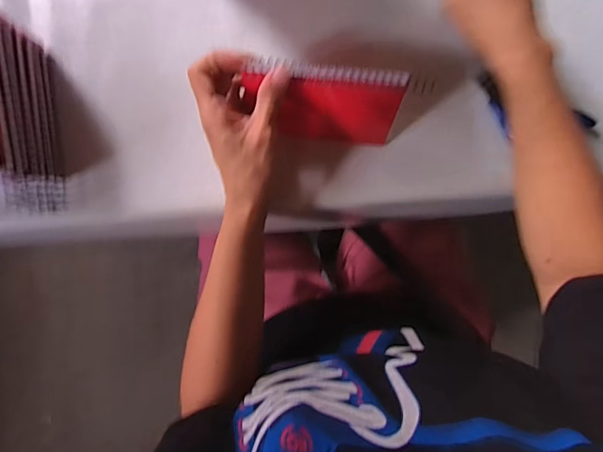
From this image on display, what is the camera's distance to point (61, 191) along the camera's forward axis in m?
0.393

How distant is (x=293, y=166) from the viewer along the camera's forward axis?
0.396m

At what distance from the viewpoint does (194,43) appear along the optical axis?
16.36 inches

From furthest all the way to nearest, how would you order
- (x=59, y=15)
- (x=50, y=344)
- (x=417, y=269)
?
(x=50, y=344) > (x=417, y=269) > (x=59, y=15)

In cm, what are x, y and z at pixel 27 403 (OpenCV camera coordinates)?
(-73.3, 47.7, 116.0)

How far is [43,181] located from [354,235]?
0.368 metres

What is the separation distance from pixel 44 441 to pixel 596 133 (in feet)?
4.618

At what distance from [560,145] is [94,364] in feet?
4.179

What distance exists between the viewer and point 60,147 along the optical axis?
0.393 metres

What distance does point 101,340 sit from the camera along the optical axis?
1.224 m

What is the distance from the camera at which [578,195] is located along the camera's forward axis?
323mm

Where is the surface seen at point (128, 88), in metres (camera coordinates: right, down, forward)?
(-0.164, -0.130, 0.408)

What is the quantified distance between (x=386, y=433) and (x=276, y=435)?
0.073 meters

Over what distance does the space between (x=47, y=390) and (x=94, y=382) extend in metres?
0.113

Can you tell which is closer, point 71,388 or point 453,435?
point 453,435

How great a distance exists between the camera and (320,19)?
0.420 meters

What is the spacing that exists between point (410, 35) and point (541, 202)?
0.638 feet

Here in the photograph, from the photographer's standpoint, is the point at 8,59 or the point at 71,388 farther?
the point at 71,388

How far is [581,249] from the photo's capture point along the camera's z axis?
32.6cm

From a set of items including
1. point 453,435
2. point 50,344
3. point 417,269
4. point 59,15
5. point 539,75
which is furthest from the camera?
point 50,344

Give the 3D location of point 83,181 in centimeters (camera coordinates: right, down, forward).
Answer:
(-20.1, -4.1, 39.9)

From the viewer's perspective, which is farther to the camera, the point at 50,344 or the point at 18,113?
the point at 50,344

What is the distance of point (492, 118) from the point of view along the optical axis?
407 millimetres
